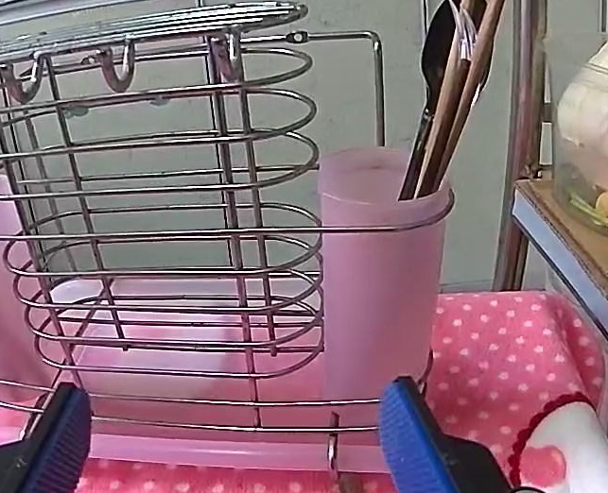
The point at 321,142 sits 1072 mm from the camera.
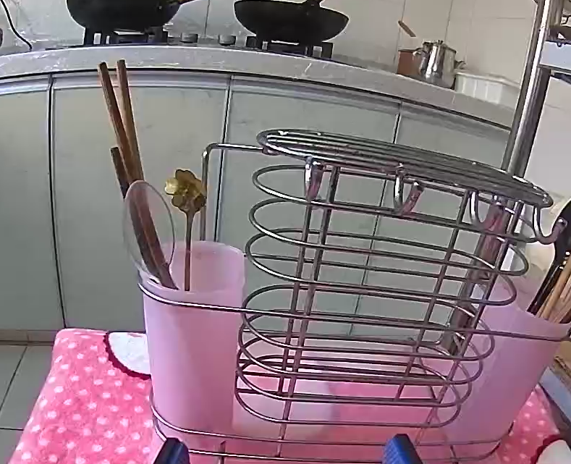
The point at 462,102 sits 1028 mm from the camera.
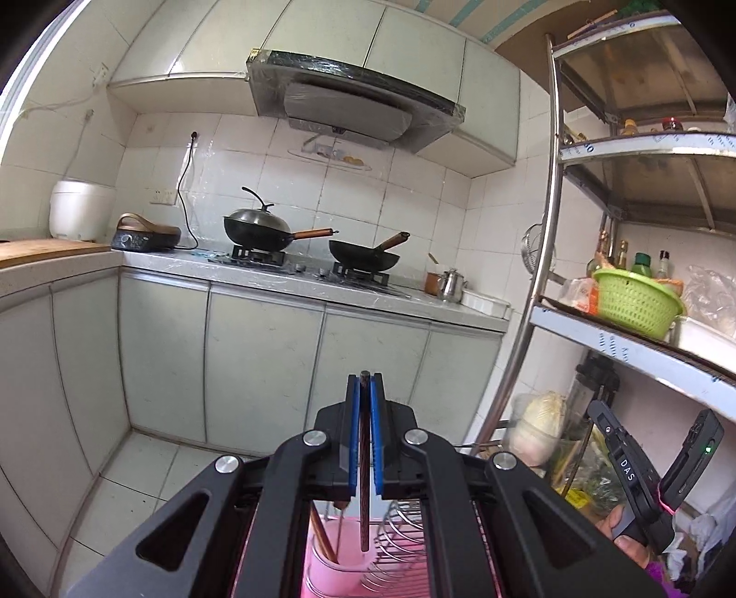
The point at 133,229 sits 714 mm from the camera.
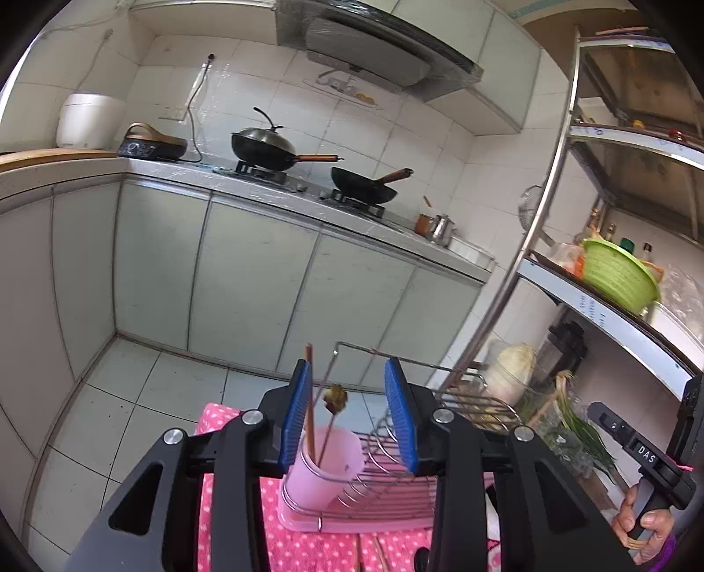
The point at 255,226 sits 843 mm from the camera.
